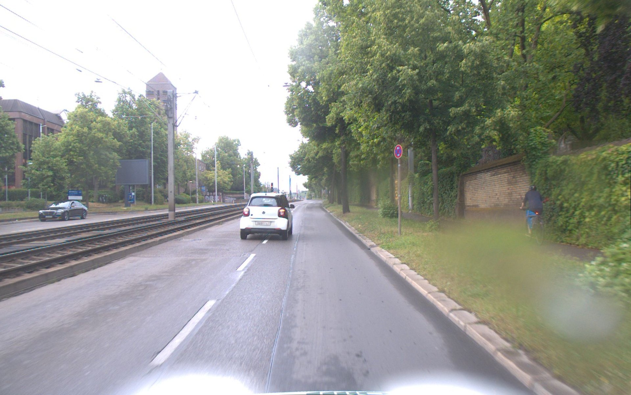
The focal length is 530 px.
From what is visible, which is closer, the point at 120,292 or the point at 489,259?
the point at 120,292

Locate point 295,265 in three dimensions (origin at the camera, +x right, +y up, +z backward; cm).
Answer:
(-54, -149, -1175)

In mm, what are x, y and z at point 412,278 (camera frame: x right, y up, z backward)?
(1637, -1426, -9428)

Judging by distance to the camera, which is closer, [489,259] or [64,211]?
[489,259]

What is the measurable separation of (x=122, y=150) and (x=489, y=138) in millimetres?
56198

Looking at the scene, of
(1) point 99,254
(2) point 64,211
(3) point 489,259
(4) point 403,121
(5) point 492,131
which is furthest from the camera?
(2) point 64,211

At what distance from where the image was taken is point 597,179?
13648 mm

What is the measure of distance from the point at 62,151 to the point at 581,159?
43.1 metres

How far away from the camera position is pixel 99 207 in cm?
6133

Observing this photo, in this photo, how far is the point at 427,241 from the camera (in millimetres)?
14565

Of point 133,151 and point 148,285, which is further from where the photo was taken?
point 133,151

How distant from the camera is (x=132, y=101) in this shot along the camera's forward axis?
235ft

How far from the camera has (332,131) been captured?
35195mm

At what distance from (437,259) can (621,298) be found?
4.69 metres

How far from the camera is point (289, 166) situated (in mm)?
67547

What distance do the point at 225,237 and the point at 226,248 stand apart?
3.59 metres

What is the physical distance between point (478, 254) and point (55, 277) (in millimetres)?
8163

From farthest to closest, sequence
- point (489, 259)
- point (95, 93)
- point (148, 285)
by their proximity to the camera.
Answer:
point (95, 93) → point (489, 259) → point (148, 285)

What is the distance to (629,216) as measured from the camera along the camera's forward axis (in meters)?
12.2

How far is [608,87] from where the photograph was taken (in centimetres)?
1710

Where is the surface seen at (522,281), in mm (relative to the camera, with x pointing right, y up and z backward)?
(2969, -1216, -7799)

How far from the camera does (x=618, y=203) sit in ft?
42.1

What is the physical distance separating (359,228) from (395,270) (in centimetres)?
1118
